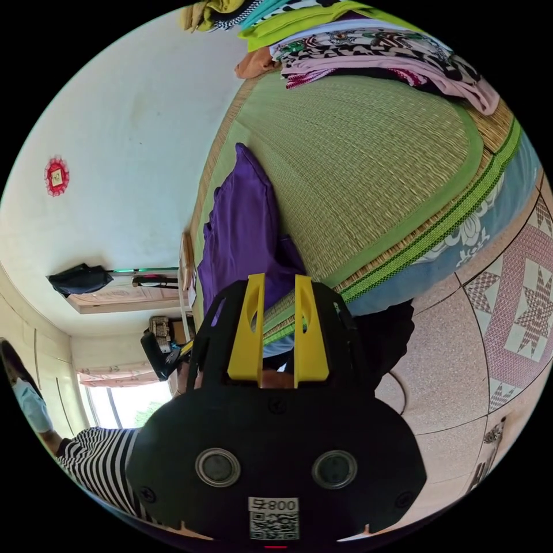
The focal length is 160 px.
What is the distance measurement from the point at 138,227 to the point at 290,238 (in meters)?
1.504

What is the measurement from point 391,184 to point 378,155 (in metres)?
0.043

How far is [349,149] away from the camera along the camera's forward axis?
0.535 ft

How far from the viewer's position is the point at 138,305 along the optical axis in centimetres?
206.6

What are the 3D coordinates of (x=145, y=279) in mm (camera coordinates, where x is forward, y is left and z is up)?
(1491, 1543, 13)

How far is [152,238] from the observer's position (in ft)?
3.956

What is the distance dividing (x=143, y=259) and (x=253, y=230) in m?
1.701

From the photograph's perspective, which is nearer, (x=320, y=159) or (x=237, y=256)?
(x=320, y=159)

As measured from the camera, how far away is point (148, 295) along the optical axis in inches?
77.99

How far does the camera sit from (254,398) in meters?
0.047

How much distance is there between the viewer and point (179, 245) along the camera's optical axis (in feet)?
4.680

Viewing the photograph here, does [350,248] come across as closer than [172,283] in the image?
Yes

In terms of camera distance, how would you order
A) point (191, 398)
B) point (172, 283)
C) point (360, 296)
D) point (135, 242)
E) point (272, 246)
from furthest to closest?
point (172, 283), point (135, 242), point (272, 246), point (360, 296), point (191, 398)

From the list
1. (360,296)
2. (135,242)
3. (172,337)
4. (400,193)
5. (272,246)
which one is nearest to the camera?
(400,193)

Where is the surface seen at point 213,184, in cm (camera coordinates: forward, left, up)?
(69.8, 33.2, 48.2)

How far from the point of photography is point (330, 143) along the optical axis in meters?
0.183

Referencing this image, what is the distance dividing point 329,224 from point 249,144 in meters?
0.416

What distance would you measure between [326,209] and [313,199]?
3.4 centimetres

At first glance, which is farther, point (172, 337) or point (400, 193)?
point (172, 337)

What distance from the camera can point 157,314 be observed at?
7.816ft

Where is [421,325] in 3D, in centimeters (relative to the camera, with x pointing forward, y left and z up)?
(57.4, -66.1, -20.7)

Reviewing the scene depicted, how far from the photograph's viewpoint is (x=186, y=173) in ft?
2.882

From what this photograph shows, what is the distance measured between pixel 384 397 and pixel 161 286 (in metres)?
2.306
